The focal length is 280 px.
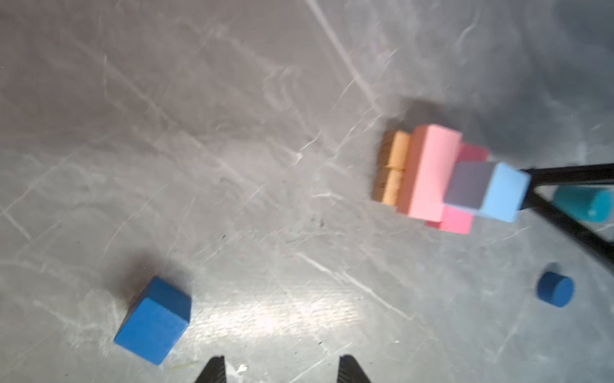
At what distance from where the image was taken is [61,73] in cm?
14.9

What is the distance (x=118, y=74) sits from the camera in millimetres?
159

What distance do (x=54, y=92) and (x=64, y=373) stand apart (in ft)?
0.53

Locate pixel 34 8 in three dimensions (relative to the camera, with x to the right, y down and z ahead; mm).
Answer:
(-143, -89, 143)

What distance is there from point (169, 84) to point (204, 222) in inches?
3.25

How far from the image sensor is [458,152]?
0.696 feet

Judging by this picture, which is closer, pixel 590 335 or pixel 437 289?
pixel 437 289

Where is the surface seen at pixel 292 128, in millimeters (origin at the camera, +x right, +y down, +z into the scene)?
(-11, -40, 198)

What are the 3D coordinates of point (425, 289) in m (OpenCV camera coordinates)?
(0.104, 0.082, 0.256)

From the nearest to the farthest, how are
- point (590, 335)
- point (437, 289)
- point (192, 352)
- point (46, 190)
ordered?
point (46, 190), point (192, 352), point (437, 289), point (590, 335)

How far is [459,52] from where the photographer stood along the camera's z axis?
9.49 inches

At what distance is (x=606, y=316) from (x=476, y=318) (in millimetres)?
203

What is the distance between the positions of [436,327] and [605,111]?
10.21 inches

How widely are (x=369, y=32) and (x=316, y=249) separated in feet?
0.49

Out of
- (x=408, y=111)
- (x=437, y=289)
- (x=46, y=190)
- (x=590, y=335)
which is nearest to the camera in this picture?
(x=46, y=190)

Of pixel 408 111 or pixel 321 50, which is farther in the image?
pixel 408 111

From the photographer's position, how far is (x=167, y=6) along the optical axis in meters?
0.17

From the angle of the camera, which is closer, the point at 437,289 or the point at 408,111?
the point at 408,111

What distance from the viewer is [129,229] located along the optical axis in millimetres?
167

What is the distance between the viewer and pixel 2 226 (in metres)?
0.14

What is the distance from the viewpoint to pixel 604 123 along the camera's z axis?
31.2 centimetres

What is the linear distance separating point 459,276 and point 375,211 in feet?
0.36

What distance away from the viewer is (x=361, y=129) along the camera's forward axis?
217 millimetres
